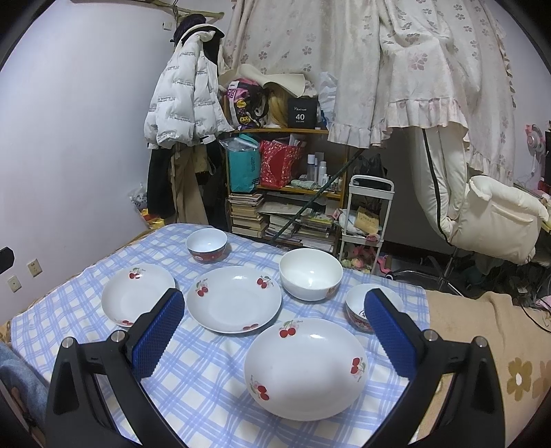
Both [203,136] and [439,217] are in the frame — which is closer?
[439,217]

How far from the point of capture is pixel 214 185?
132.8 cm

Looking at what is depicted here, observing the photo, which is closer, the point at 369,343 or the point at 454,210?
the point at 369,343

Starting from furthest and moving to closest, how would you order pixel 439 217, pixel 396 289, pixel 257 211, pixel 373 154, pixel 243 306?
pixel 257 211 > pixel 373 154 > pixel 439 217 > pixel 396 289 > pixel 243 306

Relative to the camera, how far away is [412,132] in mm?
597

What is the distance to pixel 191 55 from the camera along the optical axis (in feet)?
2.65

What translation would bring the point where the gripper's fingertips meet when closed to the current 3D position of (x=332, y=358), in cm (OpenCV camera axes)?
(9.3, 17.6, 16.3)

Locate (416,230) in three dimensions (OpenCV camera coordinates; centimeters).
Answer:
(94.0, 0.7, 118.6)

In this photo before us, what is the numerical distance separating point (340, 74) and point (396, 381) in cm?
109.7

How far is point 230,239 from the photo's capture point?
0.65 meters

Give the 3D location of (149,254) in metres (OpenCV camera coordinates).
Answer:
(-0.367, 0.076, 0.543)

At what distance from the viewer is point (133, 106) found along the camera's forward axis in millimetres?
1010

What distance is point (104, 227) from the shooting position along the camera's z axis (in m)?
1.05

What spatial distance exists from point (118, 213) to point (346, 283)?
4.575 ft

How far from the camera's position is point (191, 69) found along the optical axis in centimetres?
83.2

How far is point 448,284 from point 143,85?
7.321 feet

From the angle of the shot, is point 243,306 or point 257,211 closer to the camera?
point 243,306

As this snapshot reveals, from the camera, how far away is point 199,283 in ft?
1.40

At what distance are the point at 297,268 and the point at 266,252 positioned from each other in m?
0.12

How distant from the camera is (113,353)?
0.05 meters

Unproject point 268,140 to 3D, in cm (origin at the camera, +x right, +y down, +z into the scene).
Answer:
(-3.4, -48.9, 110.8)

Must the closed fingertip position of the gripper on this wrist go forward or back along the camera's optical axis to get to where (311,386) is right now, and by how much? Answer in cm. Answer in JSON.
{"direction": "forward", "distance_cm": 12.2}

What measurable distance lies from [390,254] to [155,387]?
143.1 centimetres

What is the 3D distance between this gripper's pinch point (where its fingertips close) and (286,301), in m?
0.31

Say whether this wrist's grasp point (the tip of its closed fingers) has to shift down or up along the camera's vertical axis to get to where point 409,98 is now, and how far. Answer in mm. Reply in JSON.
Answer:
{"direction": "up", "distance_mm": 445}

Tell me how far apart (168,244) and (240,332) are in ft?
1.31

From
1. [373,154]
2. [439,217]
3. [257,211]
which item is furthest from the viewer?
[257,211]
